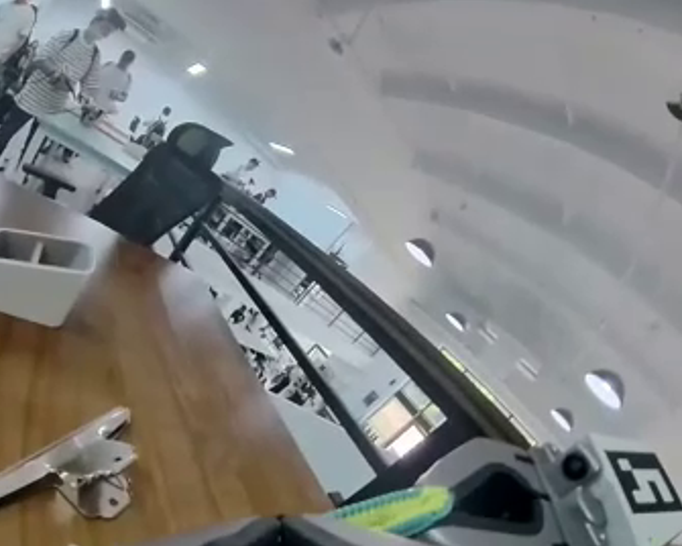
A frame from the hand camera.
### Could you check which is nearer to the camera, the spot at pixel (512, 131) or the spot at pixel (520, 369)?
The spot at pixel (512, 131)

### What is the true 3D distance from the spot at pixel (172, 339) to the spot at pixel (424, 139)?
482.4 centimetres

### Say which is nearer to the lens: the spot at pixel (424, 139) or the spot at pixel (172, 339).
The spot at pixel (172, 339)

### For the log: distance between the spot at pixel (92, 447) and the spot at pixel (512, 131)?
423.4 centimetres

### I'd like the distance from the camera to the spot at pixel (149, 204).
107.5 centimetres

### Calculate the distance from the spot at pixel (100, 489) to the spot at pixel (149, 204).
116.0 centimetres

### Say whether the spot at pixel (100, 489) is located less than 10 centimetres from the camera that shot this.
Nope

